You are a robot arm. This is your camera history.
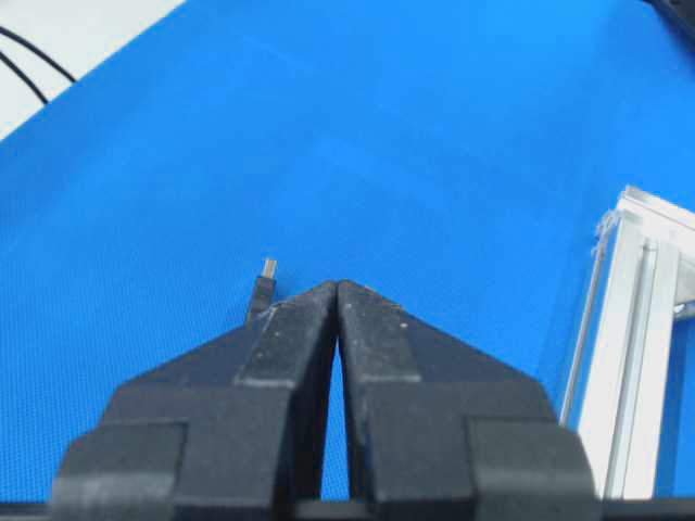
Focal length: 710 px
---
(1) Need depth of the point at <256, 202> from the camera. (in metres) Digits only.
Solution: 0.299
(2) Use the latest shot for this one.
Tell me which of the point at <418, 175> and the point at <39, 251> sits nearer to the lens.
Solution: point at <39, 251>
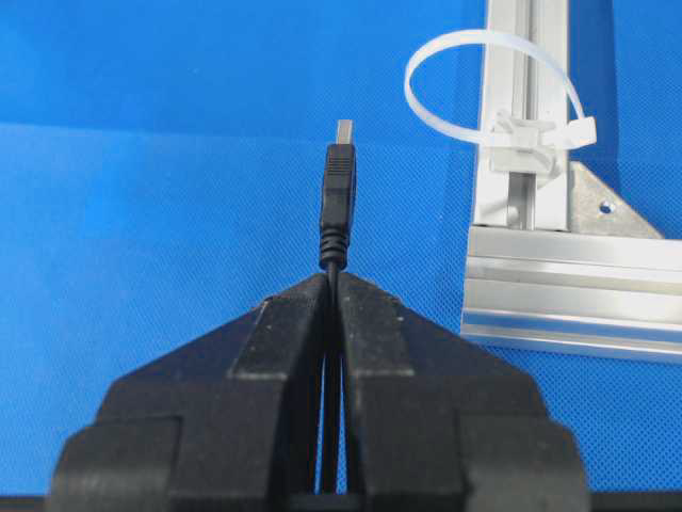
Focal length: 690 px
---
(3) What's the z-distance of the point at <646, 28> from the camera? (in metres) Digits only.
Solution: 0.289
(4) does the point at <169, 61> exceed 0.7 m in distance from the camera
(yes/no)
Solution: No.
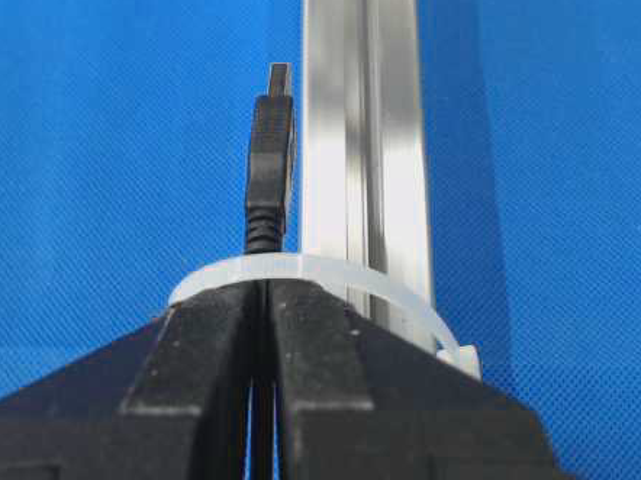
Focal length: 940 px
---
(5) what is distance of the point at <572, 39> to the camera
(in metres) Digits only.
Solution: 0.288
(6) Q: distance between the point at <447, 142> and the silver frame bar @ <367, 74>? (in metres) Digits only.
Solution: 0.032
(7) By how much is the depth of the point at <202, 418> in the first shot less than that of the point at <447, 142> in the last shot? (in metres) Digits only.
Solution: 0.194
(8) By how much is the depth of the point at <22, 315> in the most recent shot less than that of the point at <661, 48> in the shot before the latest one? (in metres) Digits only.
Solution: 0.042
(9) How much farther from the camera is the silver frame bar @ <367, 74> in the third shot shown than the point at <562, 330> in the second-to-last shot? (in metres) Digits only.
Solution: 0.043
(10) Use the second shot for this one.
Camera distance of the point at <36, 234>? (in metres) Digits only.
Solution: 0.282
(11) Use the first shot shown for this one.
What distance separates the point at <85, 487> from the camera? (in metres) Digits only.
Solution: 0.066
